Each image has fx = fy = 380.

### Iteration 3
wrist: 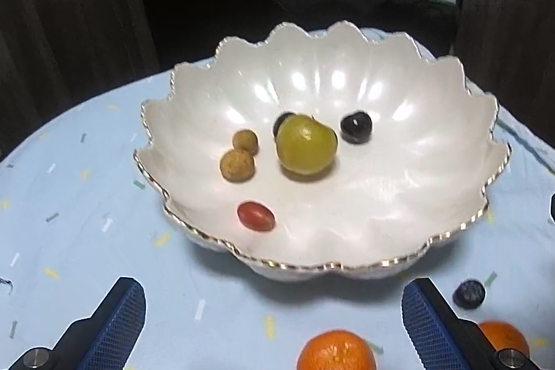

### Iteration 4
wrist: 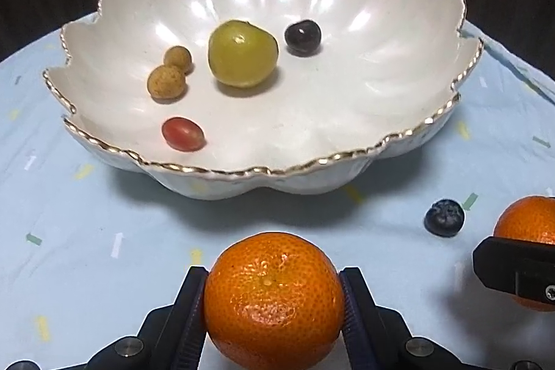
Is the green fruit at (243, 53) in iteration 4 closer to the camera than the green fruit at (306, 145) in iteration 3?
yes
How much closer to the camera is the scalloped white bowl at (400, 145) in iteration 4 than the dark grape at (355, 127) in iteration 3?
5.9 in
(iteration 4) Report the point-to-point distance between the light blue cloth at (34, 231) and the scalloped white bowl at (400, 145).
roughly 8.7 in
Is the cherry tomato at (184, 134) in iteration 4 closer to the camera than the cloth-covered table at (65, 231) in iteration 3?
yes
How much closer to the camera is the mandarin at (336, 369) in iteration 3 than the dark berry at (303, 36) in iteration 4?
3.7 in
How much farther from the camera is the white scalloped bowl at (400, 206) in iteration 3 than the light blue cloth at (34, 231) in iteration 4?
2.8 in
